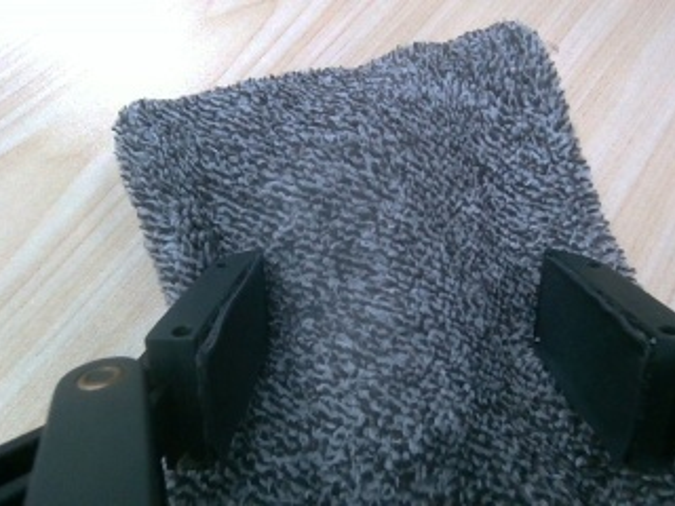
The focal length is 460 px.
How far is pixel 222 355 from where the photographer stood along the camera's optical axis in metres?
0.07

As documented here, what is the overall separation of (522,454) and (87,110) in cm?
15.3

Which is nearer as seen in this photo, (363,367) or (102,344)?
(363,367)

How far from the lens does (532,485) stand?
8.5 centimetres

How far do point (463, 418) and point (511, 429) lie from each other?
0.034 feet

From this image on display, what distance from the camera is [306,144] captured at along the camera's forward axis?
114 mm

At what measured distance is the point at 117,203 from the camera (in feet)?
0.44

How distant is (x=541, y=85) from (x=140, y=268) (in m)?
0.12

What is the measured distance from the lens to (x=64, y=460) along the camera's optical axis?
5.3cm

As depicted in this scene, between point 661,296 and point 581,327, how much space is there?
0.187 ft

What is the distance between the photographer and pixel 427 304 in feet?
0.31

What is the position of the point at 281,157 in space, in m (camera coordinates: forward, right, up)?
(0.113, -0.013, 0.023)

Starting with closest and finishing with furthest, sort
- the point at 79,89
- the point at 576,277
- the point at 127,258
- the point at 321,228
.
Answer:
the point at 576,277 < the point at 321,228 < the point at 127,258 < the point at 79,89

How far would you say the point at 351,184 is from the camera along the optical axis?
107 mm

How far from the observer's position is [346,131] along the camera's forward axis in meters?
0.12

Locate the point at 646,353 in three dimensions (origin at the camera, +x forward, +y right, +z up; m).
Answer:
(0.063, 0.044, -0.014)

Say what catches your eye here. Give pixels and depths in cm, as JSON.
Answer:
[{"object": "cloth", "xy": [376, 190], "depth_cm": 10.6}]
